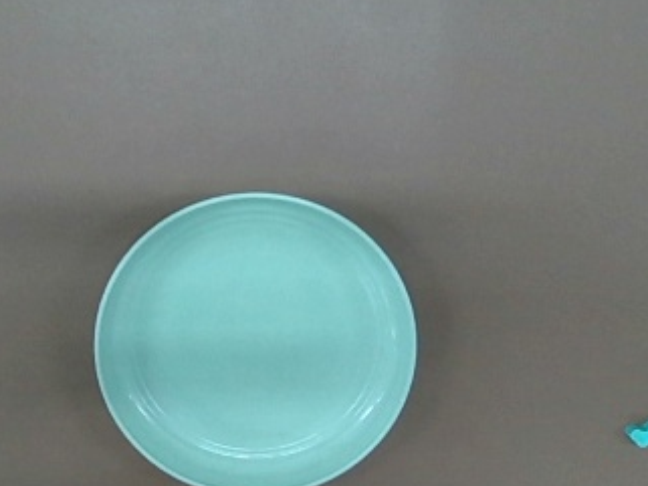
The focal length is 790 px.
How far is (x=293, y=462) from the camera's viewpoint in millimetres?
506

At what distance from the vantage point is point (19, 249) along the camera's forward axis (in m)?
0.474

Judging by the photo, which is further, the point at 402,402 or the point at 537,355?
the point at 537,355

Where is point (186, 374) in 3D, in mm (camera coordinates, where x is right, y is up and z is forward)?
(-89, -85, 498)

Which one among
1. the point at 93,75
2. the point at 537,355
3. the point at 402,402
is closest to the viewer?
the point at 93,75

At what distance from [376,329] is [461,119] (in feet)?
0.458

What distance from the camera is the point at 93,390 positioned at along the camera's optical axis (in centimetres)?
49.7

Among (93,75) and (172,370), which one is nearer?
(93,75)

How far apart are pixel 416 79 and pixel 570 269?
15.6cm

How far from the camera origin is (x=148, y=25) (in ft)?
1.496

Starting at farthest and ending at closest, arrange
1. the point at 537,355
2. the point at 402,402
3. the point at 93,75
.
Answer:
the point at 537,355 → the point at 402,402 → the point at 93,75

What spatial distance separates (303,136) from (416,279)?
0.381 ft

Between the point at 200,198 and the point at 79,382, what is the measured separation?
0.476 ft

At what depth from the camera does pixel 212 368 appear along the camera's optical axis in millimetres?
499

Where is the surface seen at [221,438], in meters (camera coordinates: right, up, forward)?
(-0.068, -0.129, 0.508)

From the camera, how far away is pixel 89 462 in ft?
1.664

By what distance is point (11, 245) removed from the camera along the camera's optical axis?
0.473 metres

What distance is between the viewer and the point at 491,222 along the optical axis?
502mm

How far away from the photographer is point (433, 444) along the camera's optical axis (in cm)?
52.9

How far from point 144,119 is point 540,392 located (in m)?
0.311

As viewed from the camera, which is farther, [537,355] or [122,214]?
[537,355]

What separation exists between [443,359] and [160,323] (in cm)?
18.5

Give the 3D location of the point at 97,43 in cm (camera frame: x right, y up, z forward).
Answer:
(-13.3, 11.8, 45.5)
